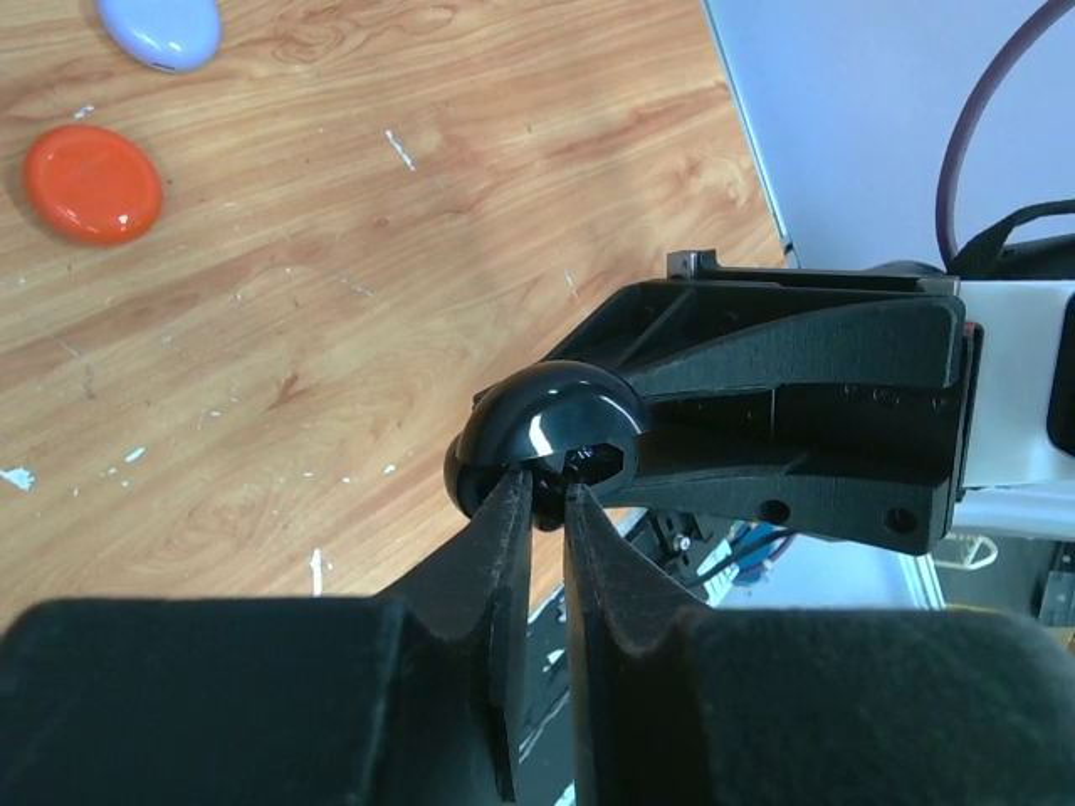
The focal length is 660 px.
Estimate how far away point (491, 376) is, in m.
0.42
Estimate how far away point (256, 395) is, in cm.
32.6
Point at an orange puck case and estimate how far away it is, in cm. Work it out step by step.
Position in the image: (93, 183)
Edge pixels: (92, 126), (92, 244)
Apparent size = 244 - 126 = 118 px
Actual size ≈ 4.8 cm
Depth = focal length * actual size / apparent size = 660 * 4.8 / 118 = 26.8 cm
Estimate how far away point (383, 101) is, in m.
0.38
